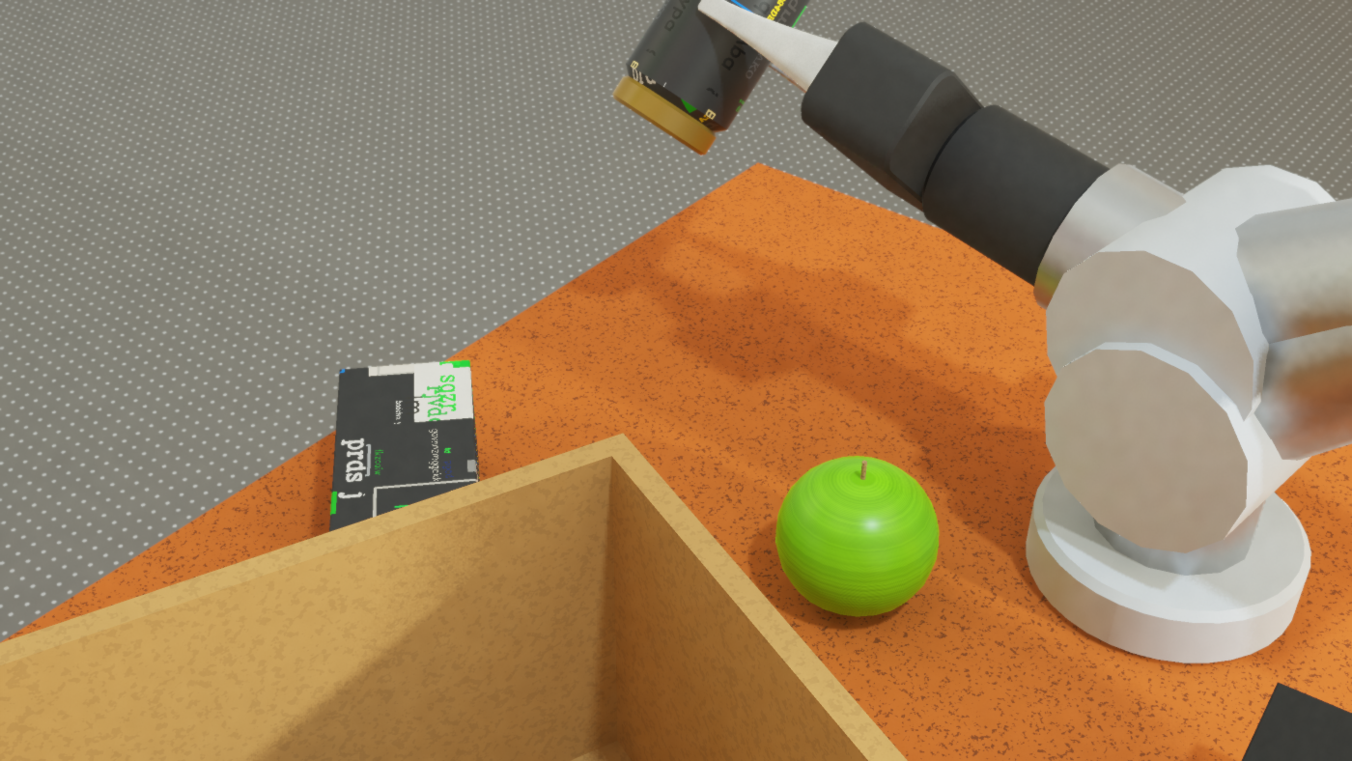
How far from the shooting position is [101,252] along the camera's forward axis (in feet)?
7.776

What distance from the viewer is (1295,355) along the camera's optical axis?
0.634 meters

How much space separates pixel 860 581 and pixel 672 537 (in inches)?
7.26

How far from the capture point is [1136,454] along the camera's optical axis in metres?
0.693

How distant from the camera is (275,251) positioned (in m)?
2.377

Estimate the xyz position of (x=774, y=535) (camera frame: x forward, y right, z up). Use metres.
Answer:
(0.809, 0.052, -0.083)

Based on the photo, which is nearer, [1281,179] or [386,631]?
[386,631]

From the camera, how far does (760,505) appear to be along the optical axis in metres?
0.829

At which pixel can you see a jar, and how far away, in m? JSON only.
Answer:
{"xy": [696, 70], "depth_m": 0.820}

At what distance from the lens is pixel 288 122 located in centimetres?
274.1

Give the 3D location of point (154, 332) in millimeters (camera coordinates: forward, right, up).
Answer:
(2192, -757, 69)

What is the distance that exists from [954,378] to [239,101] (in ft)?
7.161

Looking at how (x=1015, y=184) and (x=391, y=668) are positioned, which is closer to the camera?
(x=391, y=668)

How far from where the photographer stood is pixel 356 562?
1.821ft

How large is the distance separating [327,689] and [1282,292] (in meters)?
0.421

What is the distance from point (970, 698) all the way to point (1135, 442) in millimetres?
144

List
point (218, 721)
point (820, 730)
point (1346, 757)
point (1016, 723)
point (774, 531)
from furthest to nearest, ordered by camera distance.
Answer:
point (774, 531), point (1016, 723), point (1346, 757), point (218, 721), point (820, 730)

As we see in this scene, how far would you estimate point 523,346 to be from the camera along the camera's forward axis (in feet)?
3.118
